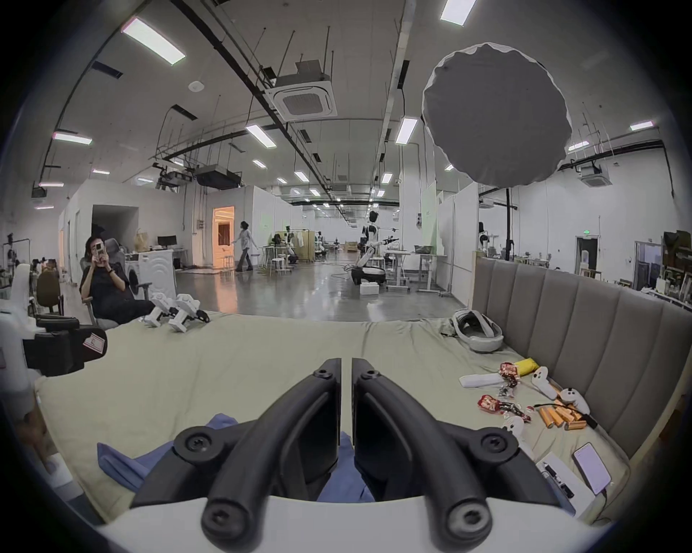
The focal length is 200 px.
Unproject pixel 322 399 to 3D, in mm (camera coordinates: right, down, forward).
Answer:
(-10, 51, 76)

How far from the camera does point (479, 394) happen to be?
0.443 meters

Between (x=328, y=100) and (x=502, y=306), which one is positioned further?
(x=328, y=100)

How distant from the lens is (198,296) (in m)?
3.274

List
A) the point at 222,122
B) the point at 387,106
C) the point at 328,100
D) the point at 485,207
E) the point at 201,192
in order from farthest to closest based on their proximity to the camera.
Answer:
the point at 485,207
the point at 201,192
the point at 222,122
the point at 387,106
the point at 328,100

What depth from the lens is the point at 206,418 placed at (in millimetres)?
339

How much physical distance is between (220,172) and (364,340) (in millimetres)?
7098

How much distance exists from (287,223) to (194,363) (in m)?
7.471

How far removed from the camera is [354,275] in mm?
4256

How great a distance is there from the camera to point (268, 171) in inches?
273.91

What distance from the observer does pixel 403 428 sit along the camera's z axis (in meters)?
0.055

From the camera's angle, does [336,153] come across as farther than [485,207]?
No

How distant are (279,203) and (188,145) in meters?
4.189

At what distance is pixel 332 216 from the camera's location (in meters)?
7.466

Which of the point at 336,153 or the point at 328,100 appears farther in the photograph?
the point at 336,153

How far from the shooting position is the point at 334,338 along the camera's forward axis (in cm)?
85.2

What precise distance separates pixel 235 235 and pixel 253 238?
763mm

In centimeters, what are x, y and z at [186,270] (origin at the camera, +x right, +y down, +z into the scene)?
(-542.7, -21.0, 562.4)

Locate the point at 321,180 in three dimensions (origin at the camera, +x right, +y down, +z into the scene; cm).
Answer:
(-94.1, -375.6, 735.6)

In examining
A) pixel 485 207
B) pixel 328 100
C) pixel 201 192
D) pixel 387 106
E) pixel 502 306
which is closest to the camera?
pixel 502 306

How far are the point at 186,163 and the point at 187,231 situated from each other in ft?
8.169

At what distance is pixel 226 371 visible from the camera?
0.550 m

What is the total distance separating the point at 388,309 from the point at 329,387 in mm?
2830
